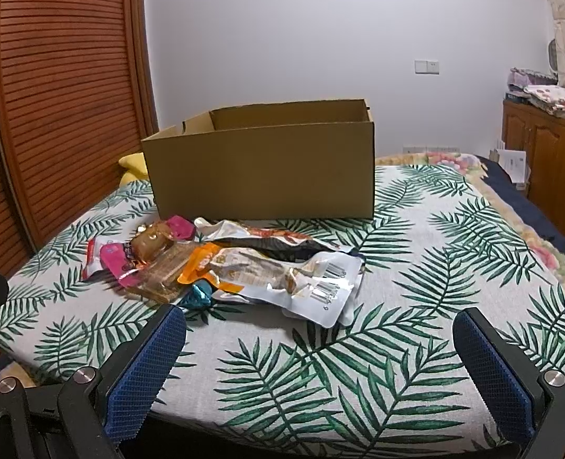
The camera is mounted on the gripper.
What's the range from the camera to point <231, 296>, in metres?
0.273
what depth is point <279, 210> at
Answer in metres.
0.419
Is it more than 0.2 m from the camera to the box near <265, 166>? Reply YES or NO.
YES
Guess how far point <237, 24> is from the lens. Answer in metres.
1.858
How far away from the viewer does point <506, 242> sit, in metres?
0.309
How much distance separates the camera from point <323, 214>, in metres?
0.409
